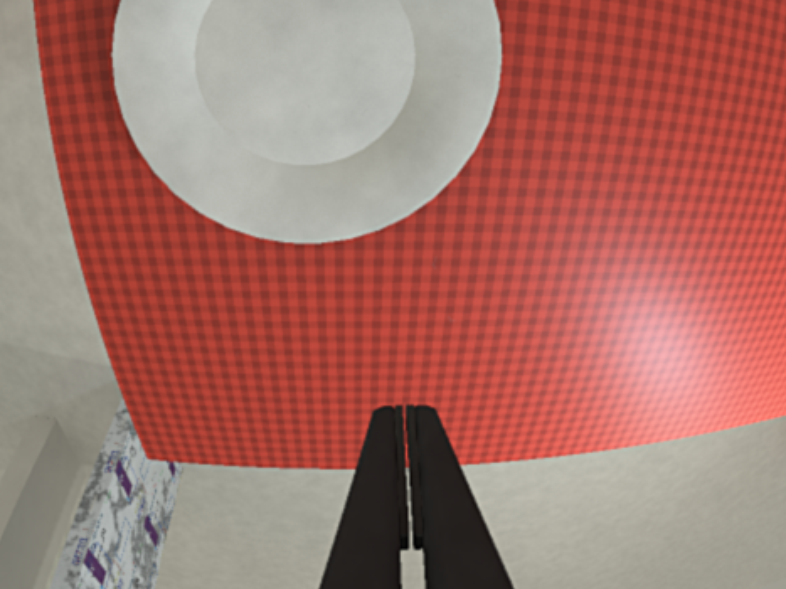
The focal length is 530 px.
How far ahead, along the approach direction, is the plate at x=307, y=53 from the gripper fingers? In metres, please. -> 0.205m more.
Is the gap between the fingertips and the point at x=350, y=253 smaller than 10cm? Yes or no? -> No
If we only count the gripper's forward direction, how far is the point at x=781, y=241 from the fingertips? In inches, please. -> 8.8in.
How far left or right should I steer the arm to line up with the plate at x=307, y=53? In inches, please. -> It comes to 1.7in to the left.
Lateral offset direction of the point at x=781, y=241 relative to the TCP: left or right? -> Right.
